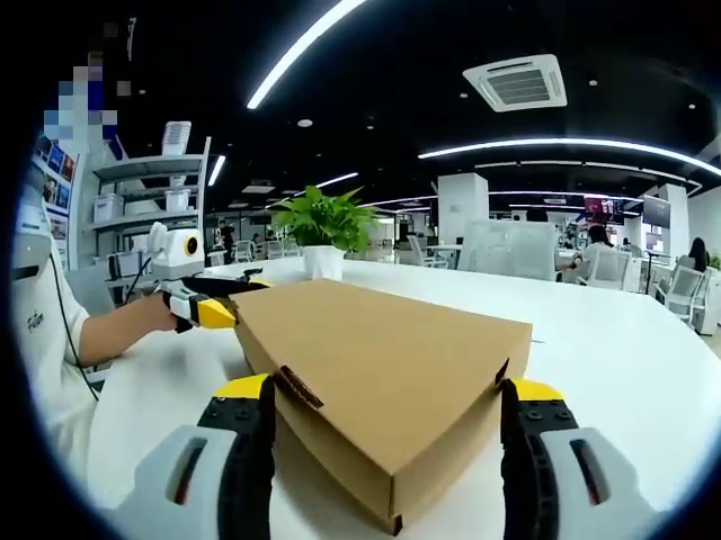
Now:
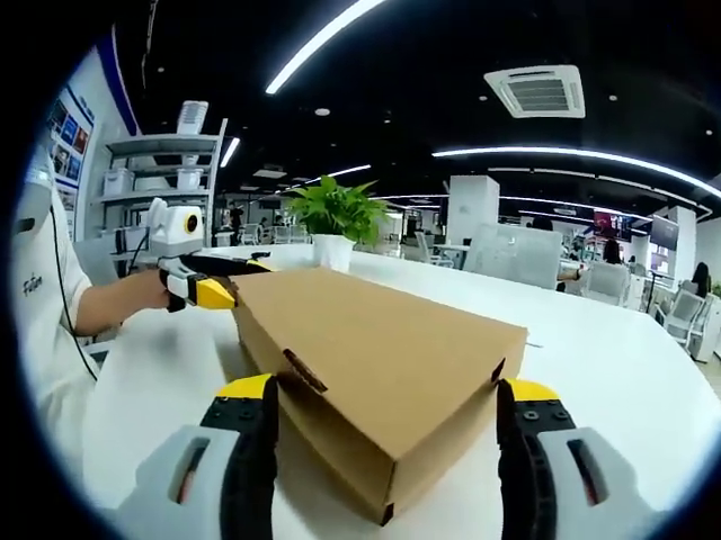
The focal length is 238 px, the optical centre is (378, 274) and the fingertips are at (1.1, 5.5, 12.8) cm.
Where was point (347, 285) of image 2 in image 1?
[343, 294]
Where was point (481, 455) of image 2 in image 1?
[493, 455]
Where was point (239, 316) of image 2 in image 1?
[241, 334]
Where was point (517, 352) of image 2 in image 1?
[522, 351]
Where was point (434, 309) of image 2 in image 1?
[434, 312]
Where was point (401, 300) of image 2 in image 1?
[400, 306]
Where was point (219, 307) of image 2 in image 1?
[221, 326]
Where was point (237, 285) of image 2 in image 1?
[236, 303]
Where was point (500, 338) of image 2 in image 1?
[504, 337]
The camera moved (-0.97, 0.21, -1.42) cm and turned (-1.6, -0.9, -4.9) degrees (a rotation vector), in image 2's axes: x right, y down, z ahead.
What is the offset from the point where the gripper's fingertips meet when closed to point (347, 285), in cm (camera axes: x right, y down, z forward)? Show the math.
Same point in image 1: (343, 294)
Lens distortion: small
With the camera's turn undone = (343, 294) rotated by (1.6, 0.9, 4.9) degrees = (346, 284)
Parallax in x = 346 - 347 = -1 px, too small to triangulate
Depth ≈ 25.2 cm
Right of the camera = (x - centre x) × depth / focal length = (347 - 378) × 25.2 / 238 = -3.3 cm
Down from the camera = (y - centre y) × depth / focal length = (285 - 274) × 25.2 / 238 = 1.2 cm
Offset = (right, down, depth) - fingertips = (-3.3, 1.2, 25.2) - (1.1, 5.5, 12.8) = (-4.4, -4.3, 12.4) cm
Would closing now pinch that exact spot? no
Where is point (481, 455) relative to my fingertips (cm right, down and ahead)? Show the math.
Same point in image 1: (493, 455)
Lens distortion: too large to triangulate
Depth ≈ 13.4 cm
Right of the camera ≈ 8.1 cm
Down from the camera ≈ 14.4 cm
Offset = (right, down, depth) - fingertips = (8.1, 14.4, 13.4) - (1.1, 5.5, 12.8) = (7.0, 8.9, 0.6) cm
Would closing now pinch that exact spot? no
